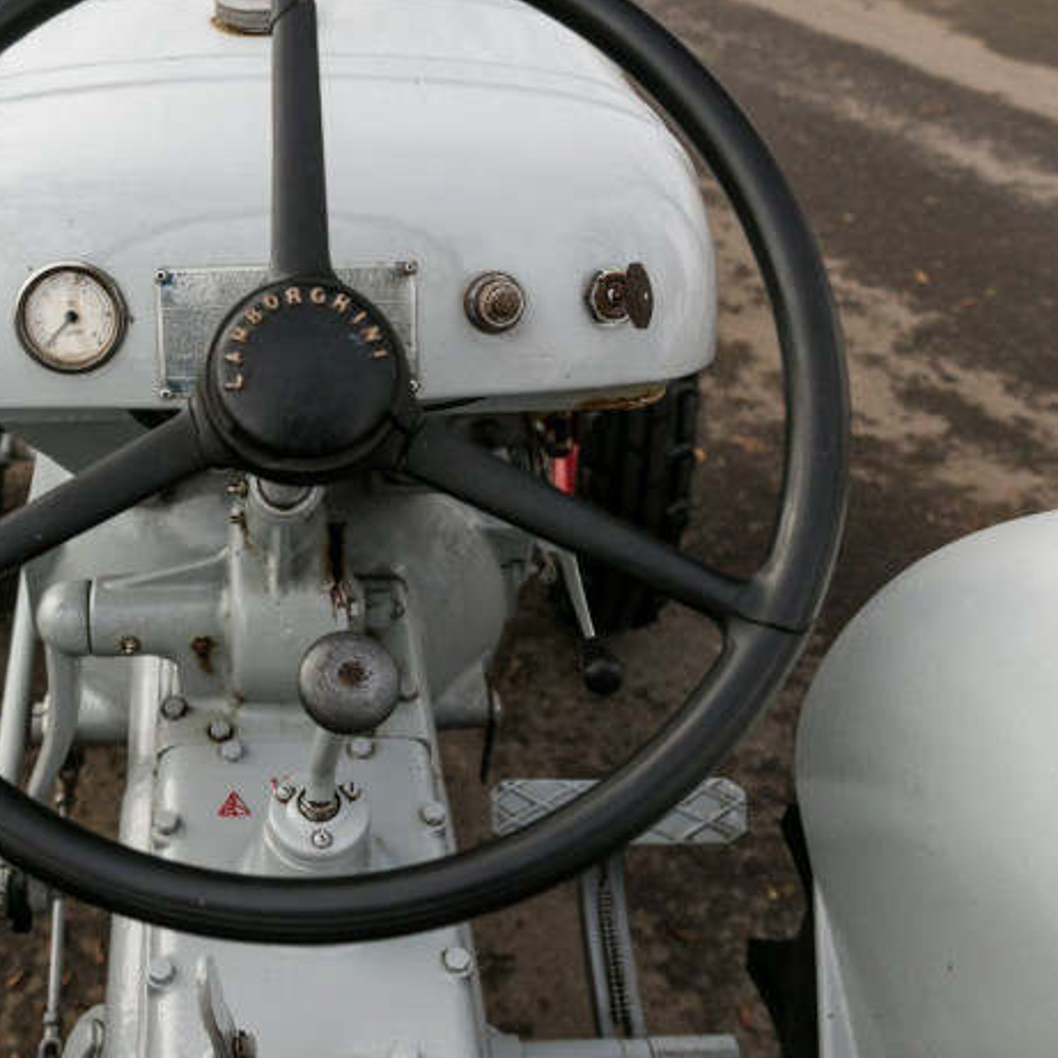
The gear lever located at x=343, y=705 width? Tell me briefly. Looks like 4.2 cm.
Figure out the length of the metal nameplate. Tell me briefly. Looks like 13.5 cm.
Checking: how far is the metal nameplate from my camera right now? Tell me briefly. 87.2 cm or so.
